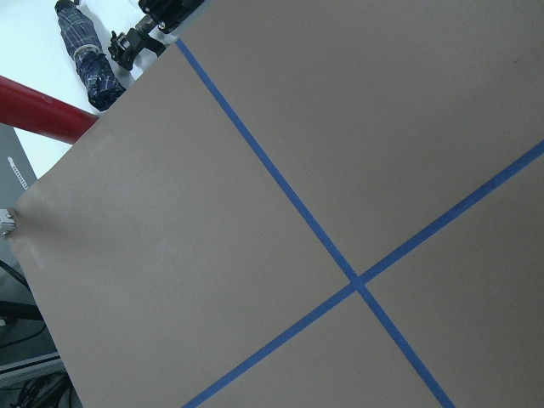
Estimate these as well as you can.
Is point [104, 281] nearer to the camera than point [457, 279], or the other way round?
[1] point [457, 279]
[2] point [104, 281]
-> [1] point [457, 279]
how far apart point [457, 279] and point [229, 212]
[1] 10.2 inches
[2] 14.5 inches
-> [1] 10.2 inches
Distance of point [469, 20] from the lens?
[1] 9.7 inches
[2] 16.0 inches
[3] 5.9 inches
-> [2] 16.0 inches
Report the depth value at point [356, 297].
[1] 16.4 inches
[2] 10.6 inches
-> [1] 16.4 inches
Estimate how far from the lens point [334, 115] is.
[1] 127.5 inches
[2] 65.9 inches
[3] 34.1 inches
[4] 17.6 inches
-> [4] 17.6 inches
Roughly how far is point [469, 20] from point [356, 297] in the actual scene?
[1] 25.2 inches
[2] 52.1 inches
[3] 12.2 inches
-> [3] 12.2 inches
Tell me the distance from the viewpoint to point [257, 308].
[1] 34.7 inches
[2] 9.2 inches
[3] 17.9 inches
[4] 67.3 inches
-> [3] 17.9 inches
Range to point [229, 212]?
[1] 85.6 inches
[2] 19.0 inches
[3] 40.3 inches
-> [2] 19.0 inches
